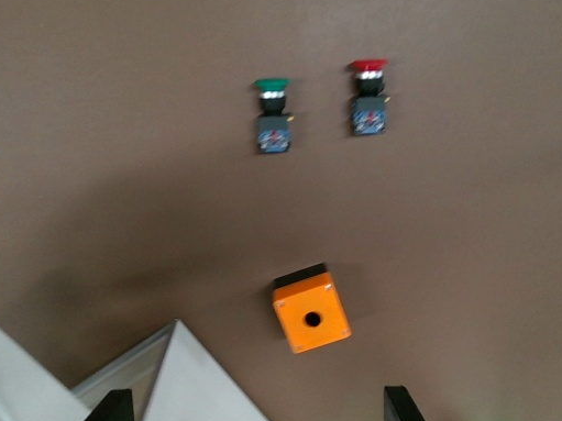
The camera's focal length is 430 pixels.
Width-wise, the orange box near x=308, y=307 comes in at 7.6 cm.
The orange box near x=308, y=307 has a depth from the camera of 50.2 cm.
